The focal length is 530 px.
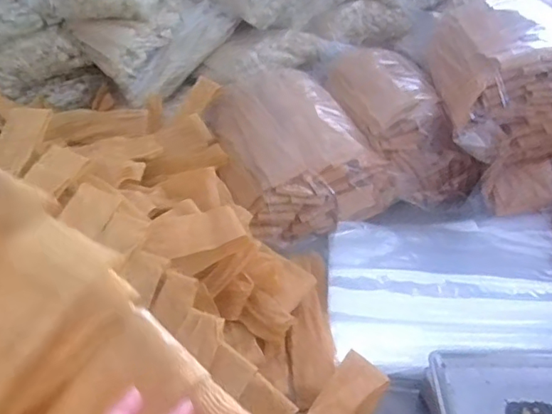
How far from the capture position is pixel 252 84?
4.049ft

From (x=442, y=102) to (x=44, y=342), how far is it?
0.91 m

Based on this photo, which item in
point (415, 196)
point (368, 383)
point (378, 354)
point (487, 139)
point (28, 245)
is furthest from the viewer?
point (415, 196)

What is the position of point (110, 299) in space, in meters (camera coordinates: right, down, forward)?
(-0.140, 0.078, 0.448)

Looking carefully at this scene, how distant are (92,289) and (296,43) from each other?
1.08m

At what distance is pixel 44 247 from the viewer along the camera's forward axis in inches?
18.20

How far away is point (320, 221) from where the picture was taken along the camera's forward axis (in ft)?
3.62

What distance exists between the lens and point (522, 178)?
1044 mm

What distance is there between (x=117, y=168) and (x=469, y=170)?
2.571 ft

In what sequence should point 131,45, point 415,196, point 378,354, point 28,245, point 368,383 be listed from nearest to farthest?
point 28,245 < point 368,383 < point 378,354 < point 415,196 < point 131,45

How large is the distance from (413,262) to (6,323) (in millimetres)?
846

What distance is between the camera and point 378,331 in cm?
93.9

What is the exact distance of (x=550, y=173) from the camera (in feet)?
3.41

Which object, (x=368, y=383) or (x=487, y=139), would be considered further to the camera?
(x=487, y=139)

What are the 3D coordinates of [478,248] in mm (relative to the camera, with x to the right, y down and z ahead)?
(431, 89, 1111)

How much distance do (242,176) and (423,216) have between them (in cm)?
41.0

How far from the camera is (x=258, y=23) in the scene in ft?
4.43

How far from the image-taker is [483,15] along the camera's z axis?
111.9 cm

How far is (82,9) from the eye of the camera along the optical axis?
1386mm

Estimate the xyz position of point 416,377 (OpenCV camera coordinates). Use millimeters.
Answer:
(230, 279, 855)

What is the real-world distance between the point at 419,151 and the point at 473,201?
6.39 inches

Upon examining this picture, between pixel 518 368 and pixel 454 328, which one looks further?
pixel 454 328

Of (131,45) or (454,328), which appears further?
(131,45)
